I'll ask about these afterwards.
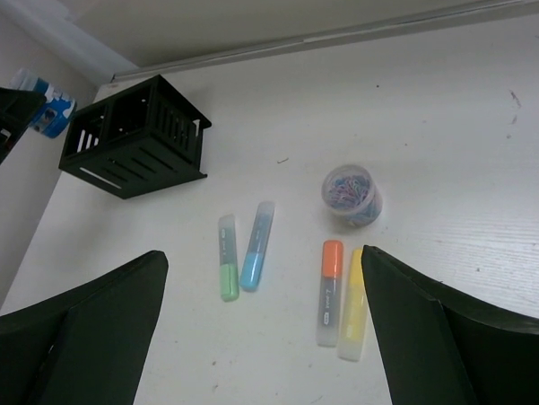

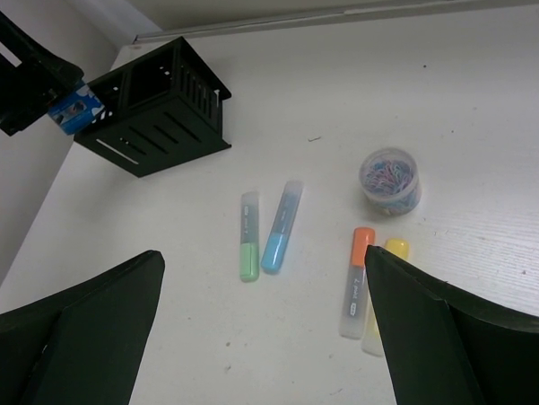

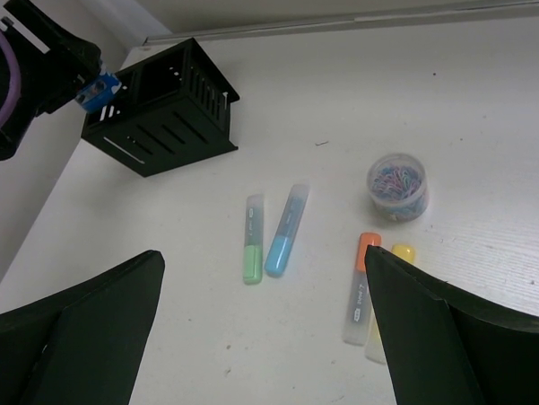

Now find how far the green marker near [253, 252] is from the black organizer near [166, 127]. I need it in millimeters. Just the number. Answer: 214
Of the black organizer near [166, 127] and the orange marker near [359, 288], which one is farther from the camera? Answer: black organizer
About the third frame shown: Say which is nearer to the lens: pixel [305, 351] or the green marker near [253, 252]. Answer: pixel [305, 351]
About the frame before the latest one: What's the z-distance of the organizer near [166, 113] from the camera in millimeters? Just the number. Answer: 473
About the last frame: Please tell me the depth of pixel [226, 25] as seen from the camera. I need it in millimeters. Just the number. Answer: 742
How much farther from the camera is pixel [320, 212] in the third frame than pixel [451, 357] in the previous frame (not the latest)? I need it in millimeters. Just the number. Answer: 363
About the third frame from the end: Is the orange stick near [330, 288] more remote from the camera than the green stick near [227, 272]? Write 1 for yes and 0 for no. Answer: 0
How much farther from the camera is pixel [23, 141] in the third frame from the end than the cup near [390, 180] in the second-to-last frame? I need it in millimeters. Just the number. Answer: 429
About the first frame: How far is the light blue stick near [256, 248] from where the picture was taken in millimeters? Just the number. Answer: 463
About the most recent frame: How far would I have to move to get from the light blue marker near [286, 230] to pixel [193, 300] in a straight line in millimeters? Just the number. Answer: 158
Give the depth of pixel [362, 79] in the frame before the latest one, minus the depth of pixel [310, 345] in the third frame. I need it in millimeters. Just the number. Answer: 106
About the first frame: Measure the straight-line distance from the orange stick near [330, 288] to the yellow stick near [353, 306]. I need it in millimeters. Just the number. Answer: 33
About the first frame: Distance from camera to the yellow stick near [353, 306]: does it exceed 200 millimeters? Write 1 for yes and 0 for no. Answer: 1
